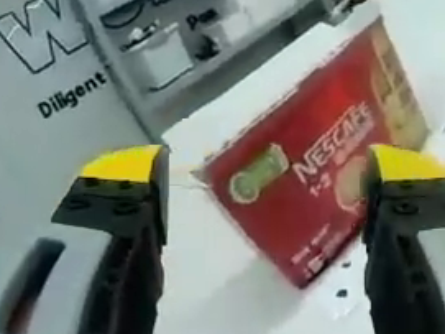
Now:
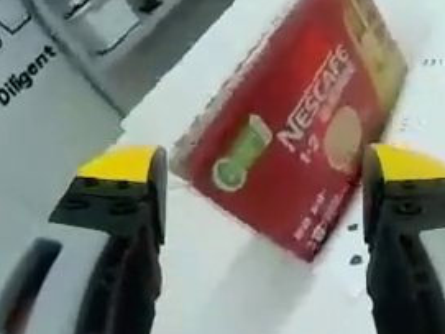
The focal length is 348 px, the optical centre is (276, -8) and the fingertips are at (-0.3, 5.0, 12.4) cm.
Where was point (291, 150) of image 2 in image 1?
[303, 181]
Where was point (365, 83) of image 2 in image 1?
[383, 137]
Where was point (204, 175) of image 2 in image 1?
[223, 183]
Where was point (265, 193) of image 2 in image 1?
[273, 214]
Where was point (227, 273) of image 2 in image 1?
[226, 285]
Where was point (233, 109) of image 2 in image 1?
[257, 136]
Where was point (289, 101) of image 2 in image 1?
[308, 139]
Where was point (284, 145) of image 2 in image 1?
[298, 176]
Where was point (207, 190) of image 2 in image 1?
[223, 197]
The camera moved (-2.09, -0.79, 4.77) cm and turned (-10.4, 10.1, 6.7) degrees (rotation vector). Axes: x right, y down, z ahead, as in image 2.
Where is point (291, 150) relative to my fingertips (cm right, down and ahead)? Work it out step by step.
Match in image 1: (303, 181)
Lens distortion: too large to triangulate
Estimated depth ≈ 23.6 cm
Right of the camera ≈ 1.1 cm
Down from the camera ≈ 11.5 cm
From the fingertips = (right, down, depth) − fingertips = (1.1, 11.5, 23.6) − (-0.3, 5.0, 12.4) = (1.4, 6.5, 11.2) cm
Between the fingers? no
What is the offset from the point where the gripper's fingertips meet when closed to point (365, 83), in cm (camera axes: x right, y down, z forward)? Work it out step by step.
Match in image 1: (383, 137)
Lens distortion: too large to triangulate
Estimated depth ≈ 30.9 cm
Right of the camera ≈ 8.3 cm
Down from the camera ≈ 8.5 cm
From the fingertips = (right, down, depth) − fingertips = (8.3, 8.5, 30.9) − (-0.3, 5.0, 12.4) = (8.6, 3.5, 18.5) cm
Between the fingers? no
